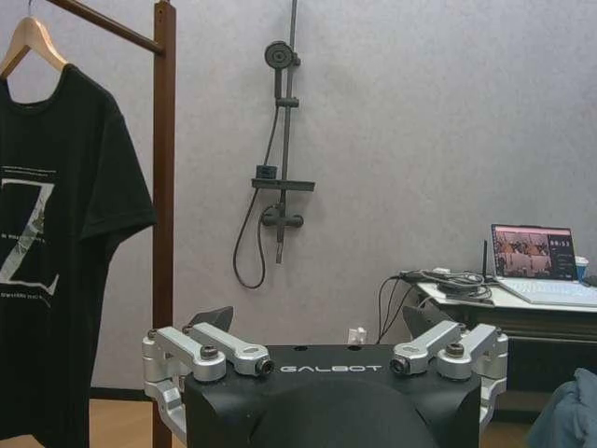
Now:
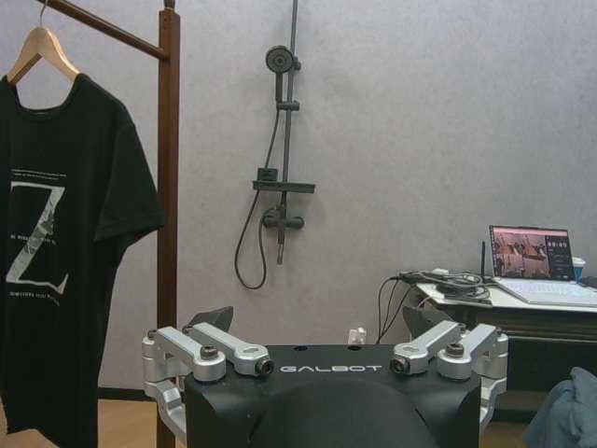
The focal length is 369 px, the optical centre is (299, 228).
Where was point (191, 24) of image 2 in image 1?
[189, 19]
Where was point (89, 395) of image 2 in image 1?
[80, 399]
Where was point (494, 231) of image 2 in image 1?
[496, 229]
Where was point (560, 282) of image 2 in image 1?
[563, 281]
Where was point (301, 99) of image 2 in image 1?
[301, 96]
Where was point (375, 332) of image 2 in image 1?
[375, 332]
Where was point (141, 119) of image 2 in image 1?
[138, 117]
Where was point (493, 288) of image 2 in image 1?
[495, 288]
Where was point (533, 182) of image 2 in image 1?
[535, 180]
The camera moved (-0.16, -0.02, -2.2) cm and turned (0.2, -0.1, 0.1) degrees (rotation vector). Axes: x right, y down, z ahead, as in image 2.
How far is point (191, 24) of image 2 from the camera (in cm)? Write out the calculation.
Same point in image 1: (189, 19)
Lens distortion: small
Corrected for the turn = (189, 19) rotated by (-0.2, 0.1, -0.1) degrees = (190, 21)
Shift in y = 21 - 24 = -3 px, too small to triangulate
Depth ≈ 166.6 cm
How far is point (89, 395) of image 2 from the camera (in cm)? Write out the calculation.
Same point in image 1: (80, 399)
Lens distortion: small
Corrected for the turn = (80, 399) rotated by (-0.2, 0.1, -0.1) degrees = (81, 401)
Shift in x = 81 - 89 = -8 px, too small to triangulate
Depth ≈ 62.9 cm
